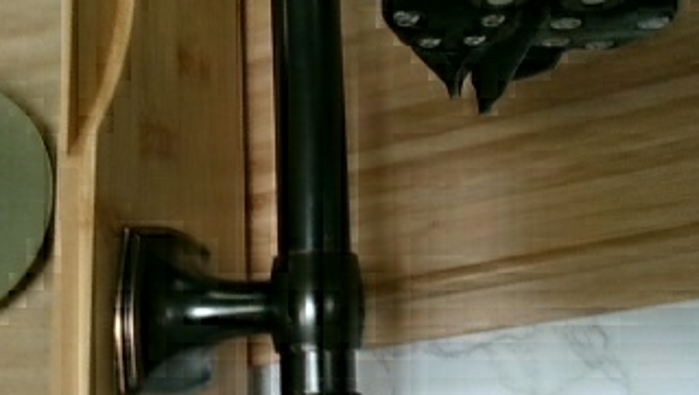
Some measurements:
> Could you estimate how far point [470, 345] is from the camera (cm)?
26.0 centimeters
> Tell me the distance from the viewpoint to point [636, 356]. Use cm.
24.3 centimeters
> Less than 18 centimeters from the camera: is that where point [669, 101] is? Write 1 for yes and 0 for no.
0
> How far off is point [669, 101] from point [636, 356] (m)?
0.092 meters
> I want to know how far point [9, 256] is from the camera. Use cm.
26.3 centimeters
